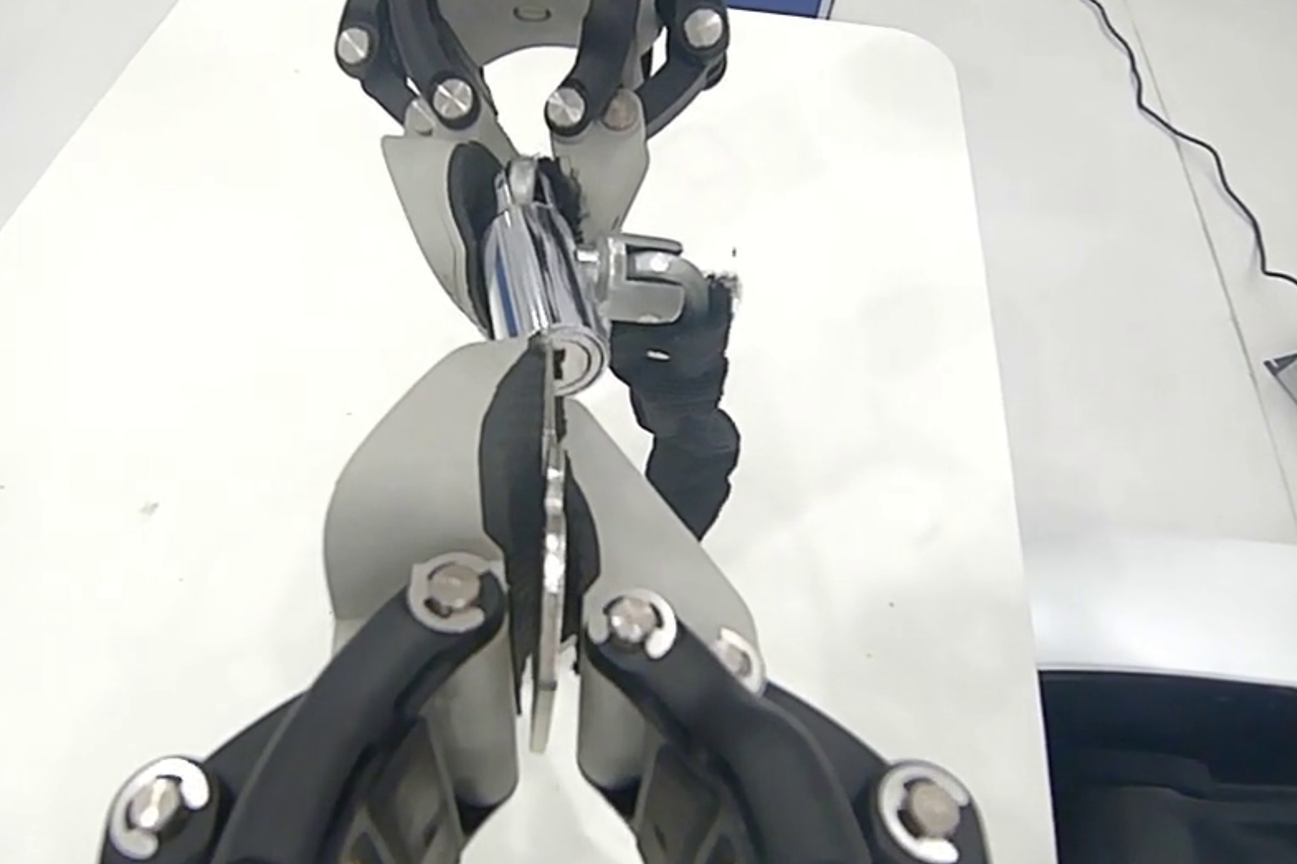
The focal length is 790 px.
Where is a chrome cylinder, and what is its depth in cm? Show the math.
Location: (536, 275)
Endpoints: (487, 293), (582, 265)
Apparent size = √((582 − 487)² + (293 − 265)²) = 99 px
Physical size ≈ 1.8 cm
Depth = focal length × physical size / apparent size = 790 × 1.8 / 99 = 14.4 cm
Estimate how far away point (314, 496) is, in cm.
38.8
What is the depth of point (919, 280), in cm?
45.5
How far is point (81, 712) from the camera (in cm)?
33.3
